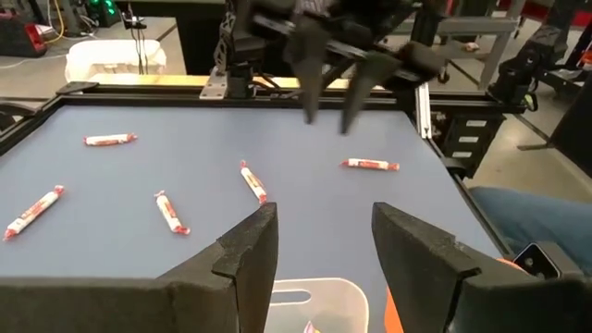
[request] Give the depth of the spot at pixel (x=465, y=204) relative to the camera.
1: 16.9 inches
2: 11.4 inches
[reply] 1
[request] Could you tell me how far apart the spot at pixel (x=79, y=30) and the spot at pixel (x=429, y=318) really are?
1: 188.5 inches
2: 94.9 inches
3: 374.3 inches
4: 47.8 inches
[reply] 1
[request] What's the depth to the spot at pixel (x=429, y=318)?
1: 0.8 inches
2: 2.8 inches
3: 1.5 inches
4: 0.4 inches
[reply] 2
